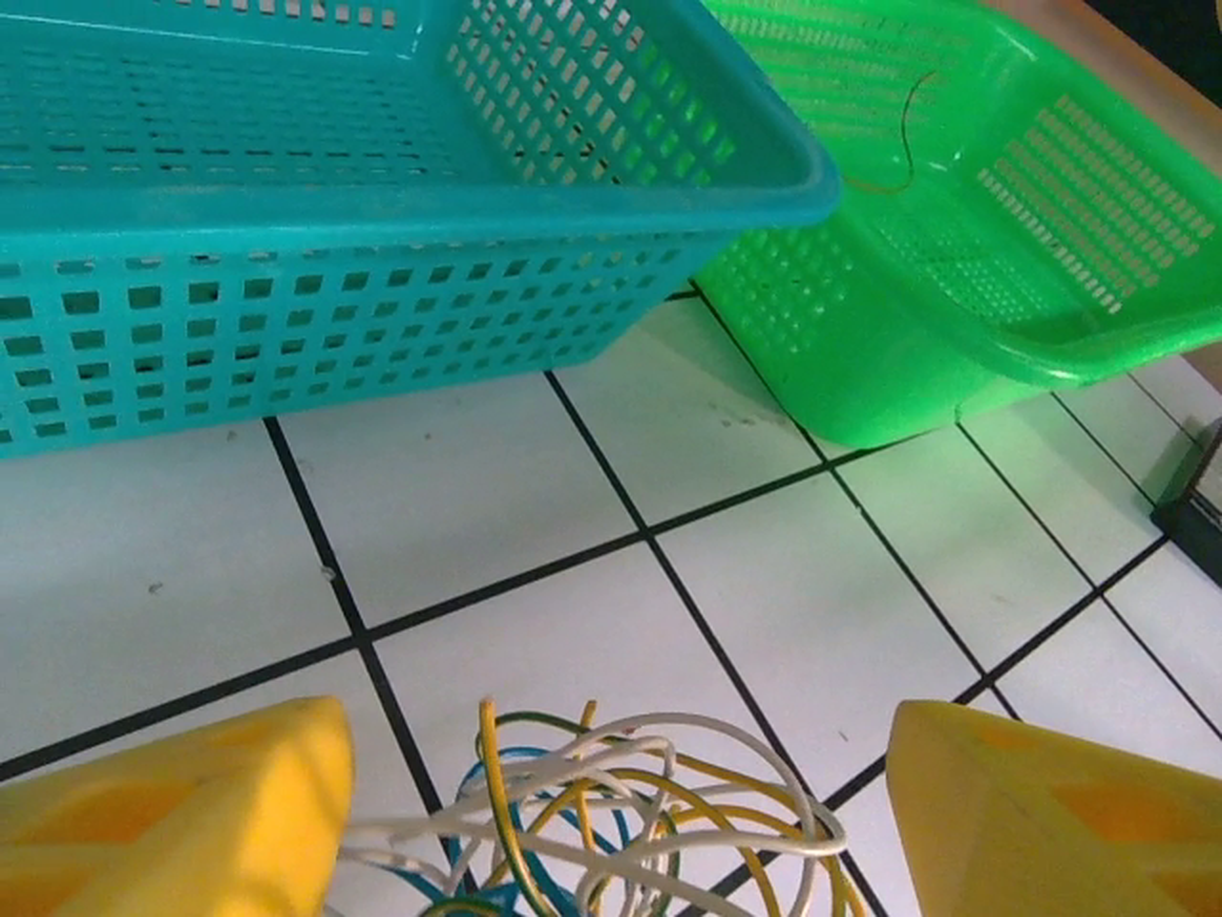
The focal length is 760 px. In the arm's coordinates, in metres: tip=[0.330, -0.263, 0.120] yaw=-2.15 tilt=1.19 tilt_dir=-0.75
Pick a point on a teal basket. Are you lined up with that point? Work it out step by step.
Teal basket: pixel (277, 205)
Spot straight below the gripper: (434, 891)
Offset right in the image ≈ -0.063 m
Offset up in the image ≈ 0.083 m
Image right, in the arm's axes = (cos(yaw), sin(yaw)) = (cos(-2.15), sin(-2.15)) = (-0.547, -0.837)
Image up, in the arm's axes = (-sin(yaw), cos(yaw)) = (0.837, -0.547)
Move = offset right × image right + offset up × image up = -0.063 × (-0.547, -0.837) + 0.083 × (0.837, -0.547) = (0.104, 0.007) m
Goal = tip + move = (0.330, -0.263) + (0.104, 0.007) = (0.434, -0.256) m
Length of the move = √(0.104² + 0.007²) = 0.104 m
Lined up (within 0.02 m)? 0.104 ≥ 0.02, so no
